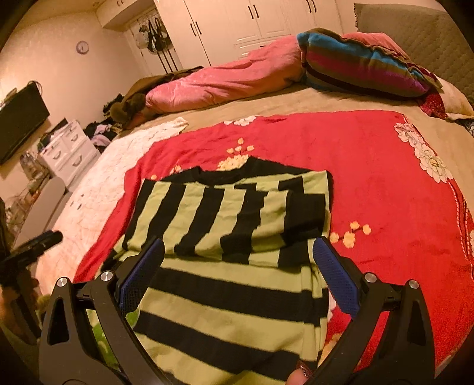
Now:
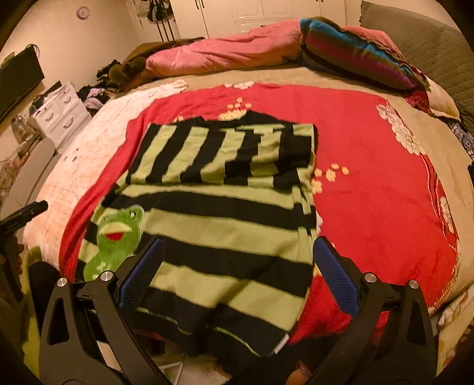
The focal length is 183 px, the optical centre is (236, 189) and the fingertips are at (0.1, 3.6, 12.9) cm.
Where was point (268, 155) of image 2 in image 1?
[271, 227]
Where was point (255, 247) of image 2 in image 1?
[255, 342]
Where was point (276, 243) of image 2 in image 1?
[278, 338]
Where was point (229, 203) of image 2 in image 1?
[226, 288]
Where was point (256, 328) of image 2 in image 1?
out of view
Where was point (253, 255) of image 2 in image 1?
[253, 349]
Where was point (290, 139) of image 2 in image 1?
[298, 202]
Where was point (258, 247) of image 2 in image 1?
[258, 342]
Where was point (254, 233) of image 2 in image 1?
[253, 326]
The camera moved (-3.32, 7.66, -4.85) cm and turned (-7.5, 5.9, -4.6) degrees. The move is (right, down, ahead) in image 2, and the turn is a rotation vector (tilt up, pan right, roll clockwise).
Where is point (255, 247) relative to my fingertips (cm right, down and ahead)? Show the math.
In image 1: (255, 342)
Lens distortion: too large to triangulate
Estimated depth ≈ 21.9 cm
Right of the camera ≈ 2.3 cm
Down from the camera ≈ 7.3 cm
From the fingertips = (right, down, depth) − fingertips = (2.3, 7.3, 21.9) − (0.1, 3.6, 12.9) = (2.2, 3.7, 9.0) cm
Between the fingers? no
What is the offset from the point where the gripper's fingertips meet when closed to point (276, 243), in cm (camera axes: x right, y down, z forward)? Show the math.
In image 1: (278, 338)
Lens distortion: too large to triangulate
Estimated depth ≈ 21.7 cm
Right of the camera ≈ 5.0 cm
Down from the camera ≈ 6.8 cm
From the fingertips = (right, down, depth) − fingertips = (5.0, 6.8, 21.7) − (0.1, 3.6, 12.9) = (4.9, 3.2, 8.8) cm
Between the fingers? no
